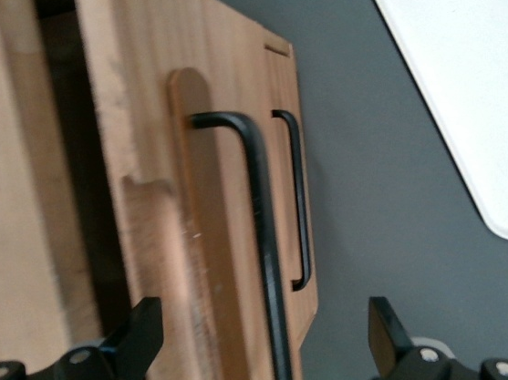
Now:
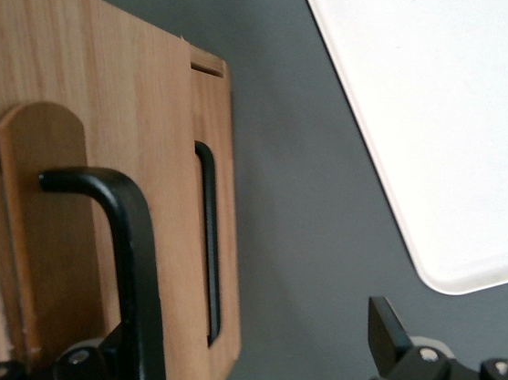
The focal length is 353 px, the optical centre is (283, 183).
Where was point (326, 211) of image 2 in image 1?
[392, 172]
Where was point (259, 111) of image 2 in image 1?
[324, 85]
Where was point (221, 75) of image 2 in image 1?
[288, 55]
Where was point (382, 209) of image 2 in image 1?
[446, 165]
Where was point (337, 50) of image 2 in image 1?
[395, 21]
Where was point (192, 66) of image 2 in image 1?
[267, 47]
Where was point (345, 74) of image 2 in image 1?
[403, 42]
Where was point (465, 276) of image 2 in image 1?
out of view
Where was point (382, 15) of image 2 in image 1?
out of view
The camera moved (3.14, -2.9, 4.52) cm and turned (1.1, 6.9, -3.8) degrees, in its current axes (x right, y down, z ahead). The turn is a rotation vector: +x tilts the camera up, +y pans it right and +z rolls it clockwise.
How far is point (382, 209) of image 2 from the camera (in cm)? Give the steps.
In image 1: (446, 165)
Lens distortion: small
Without the rotation = (446, 165) rotated by (-1.1, -6.9, 3.8) degrees = (397, 181)
Disparity in y = 181 - 209 = -28 px
Pixels from centre = 181 - 183 = -2 px
Depth = (focal length * move down - pixels from centre * move ahead) / disparity = (353 * (-2.9) - (-2) * 4.52) / (-28) = (-1023.7 - (-9.04)) / (-28) = -1014.66 / (-28) = 36.2 cm
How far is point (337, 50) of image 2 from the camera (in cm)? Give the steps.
In image 1: (395, 21)
Lens distortion: small
Without the rotation = (395, 21) rotated by (-1.1, -6.9, 3.8) degrees = (359, 40)
Disparity in x = 359 - 337 = 22 px
Pixels from centre = 359 - 283 = 76 px
Depth = (focal length * move right - pixels from centre * move ahead) / disparity = (353 * 3.14 - 76 * 4.52) / 22 = (1108.42 - 343.52) / 22 = 764.9 / 22 = 34.8 cm
